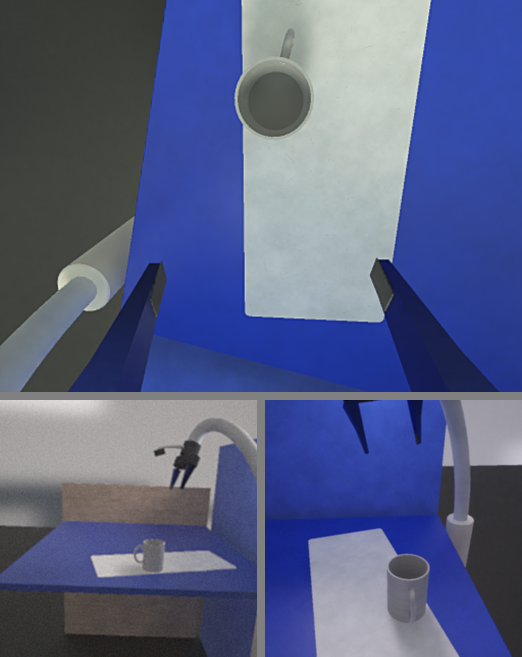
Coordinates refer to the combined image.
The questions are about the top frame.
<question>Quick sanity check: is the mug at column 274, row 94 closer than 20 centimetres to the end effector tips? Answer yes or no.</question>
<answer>No.</answer>
